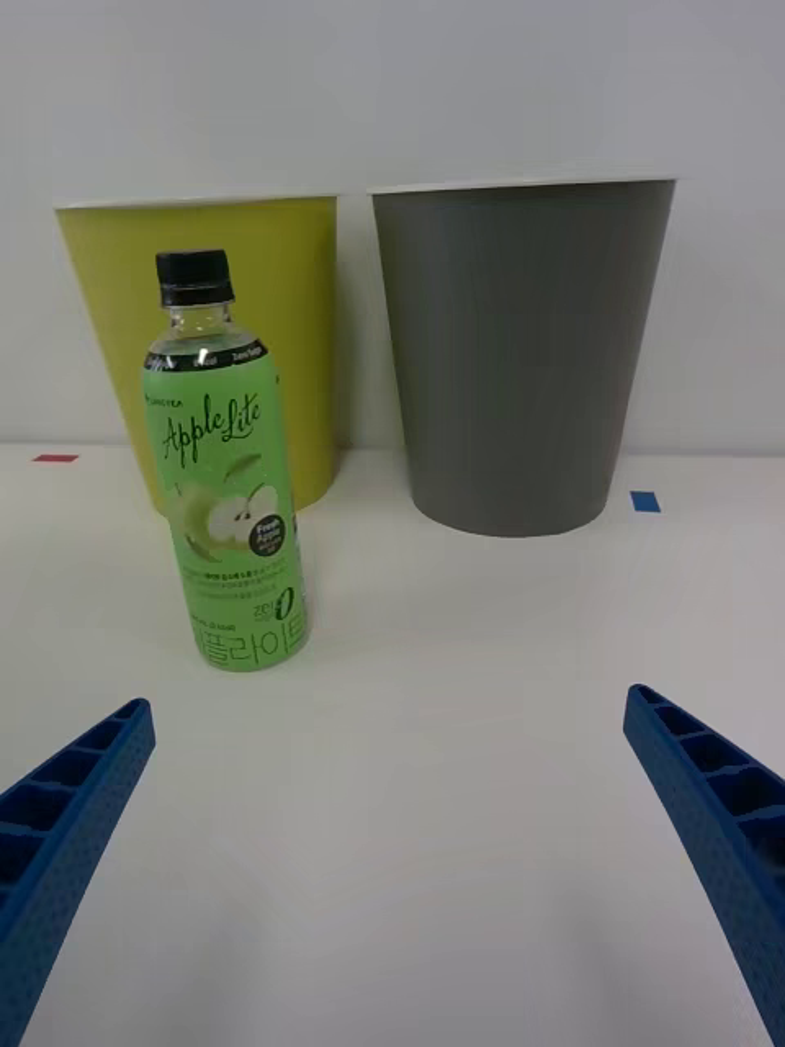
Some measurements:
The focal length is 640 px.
**Question:** Rotate the picture 90 degrees anticlockwise: which edge, bottom or top, is the gray bin at <515, 350> now closer to?
**Answer:** top

**Question:** Sliding the gray bin at <515, 350> straight sideways out of the frame, which way is the longer trip, left or right?
**Answer:** left

